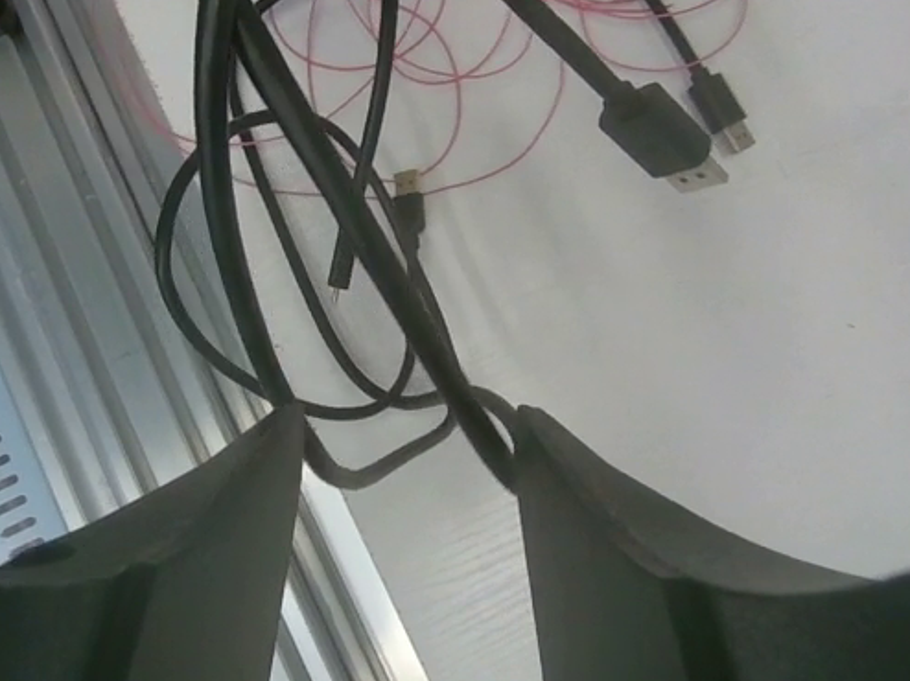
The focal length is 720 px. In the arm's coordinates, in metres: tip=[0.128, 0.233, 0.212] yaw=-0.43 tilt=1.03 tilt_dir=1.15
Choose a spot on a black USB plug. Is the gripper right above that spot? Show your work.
Black USB plug: pixel (651, 127)
Spot straight below the gripper: (415, 447)
Gap right in the image: about 0.071 m
Gap up in the image: about 0.090 m
Image right, in the arm's axes = (cos(yaw), sin(yaw)) = (cos(-0.43), sin(-0.43)) = (0.909, -0.417)
Image up, in the arm's axes = (-sin(yaw), cos(yaw)) = (0.417, 0.909)
Move = gap right * image right + gap up * image up = 0.071 * (0.909, -0.417) + 0.090 * (0.417, 0.909) = (0.102, 0.052) m
New position = tip + move = (0.128, 0.233) + (0.102, 0.052) = (0.230, 0.285) m
Length of the move = sqrt(0.102^2 + 0.052^2) = 0.114 m
Lined up (within 0.02 m)? 0.114 >= 0.02, so no
